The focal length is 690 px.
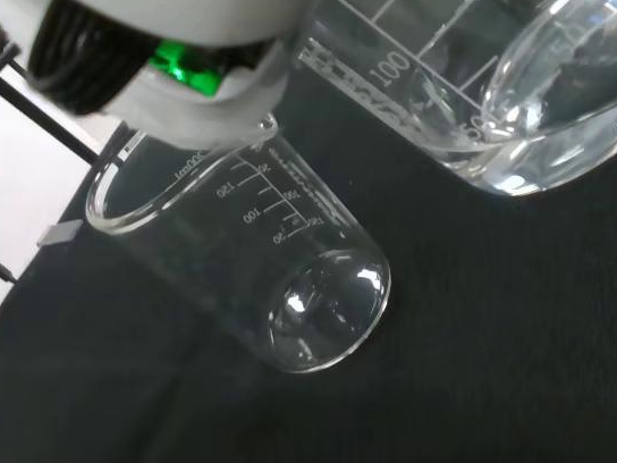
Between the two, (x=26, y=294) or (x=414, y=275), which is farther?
(x=26, y=294)

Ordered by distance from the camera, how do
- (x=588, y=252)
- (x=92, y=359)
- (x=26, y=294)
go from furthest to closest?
(x=26, y=294), (x=92, y=359), (x=588, y=252)

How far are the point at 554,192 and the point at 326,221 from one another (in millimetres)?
85

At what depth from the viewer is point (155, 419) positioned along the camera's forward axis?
0.964 feet

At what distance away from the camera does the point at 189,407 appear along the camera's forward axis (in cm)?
28.5

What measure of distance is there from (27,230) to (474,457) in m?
2.233

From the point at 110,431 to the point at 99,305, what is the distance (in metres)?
0.099

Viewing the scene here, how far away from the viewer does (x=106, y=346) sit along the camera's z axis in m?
0.357

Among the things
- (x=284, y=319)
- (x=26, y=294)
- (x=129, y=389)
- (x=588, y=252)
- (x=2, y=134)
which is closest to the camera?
(x=588, y=252)

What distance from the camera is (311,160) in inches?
13.97

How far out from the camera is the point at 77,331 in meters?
0.384

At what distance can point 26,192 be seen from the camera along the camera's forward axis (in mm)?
2229

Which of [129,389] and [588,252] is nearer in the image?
[588,252]

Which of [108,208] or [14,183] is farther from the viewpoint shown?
[14,183]

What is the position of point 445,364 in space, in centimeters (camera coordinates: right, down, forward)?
(4.4, 4.3, 22.4)

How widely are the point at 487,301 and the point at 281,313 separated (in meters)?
0.090

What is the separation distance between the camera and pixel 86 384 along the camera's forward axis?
0.344 metres

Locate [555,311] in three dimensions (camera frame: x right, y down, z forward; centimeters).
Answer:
(7.5, 2.4, 21.3)

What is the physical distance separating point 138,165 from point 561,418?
0.538 ft

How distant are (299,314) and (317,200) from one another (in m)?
0.049

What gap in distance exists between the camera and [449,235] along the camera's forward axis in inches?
10.26

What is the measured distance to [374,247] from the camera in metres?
0.269

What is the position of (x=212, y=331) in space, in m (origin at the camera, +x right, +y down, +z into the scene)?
(-0.043, 0.045, 0.310)
